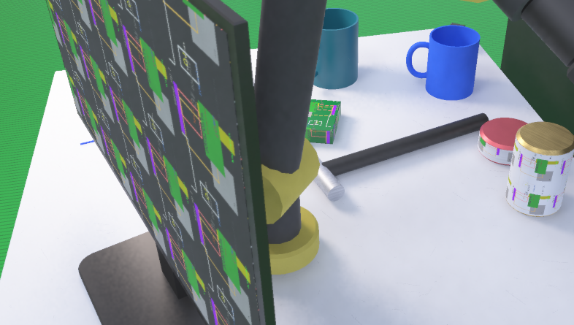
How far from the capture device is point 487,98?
3.783 ft

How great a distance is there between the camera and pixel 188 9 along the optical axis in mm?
384

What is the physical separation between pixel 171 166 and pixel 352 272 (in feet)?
1.190

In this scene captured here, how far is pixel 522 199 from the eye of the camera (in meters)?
0.900

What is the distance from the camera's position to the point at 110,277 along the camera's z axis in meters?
0.847

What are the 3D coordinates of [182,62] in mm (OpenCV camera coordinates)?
(-66, -63, 429)

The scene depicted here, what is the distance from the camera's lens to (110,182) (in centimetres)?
102.0

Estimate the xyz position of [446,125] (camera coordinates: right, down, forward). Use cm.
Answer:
(24.8, -5.7, 104.9)

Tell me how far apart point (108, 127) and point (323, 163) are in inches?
13.17

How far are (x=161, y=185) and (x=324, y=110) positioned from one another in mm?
520

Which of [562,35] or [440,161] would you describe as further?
[440,161]

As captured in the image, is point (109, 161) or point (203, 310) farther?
point (109, 161)

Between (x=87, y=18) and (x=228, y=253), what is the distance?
1.022ft

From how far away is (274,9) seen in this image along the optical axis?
64.1cm

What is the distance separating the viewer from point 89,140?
111.3cm

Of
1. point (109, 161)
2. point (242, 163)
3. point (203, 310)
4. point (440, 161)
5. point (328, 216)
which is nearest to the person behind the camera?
point (242, 163)

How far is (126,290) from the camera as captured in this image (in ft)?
2.718
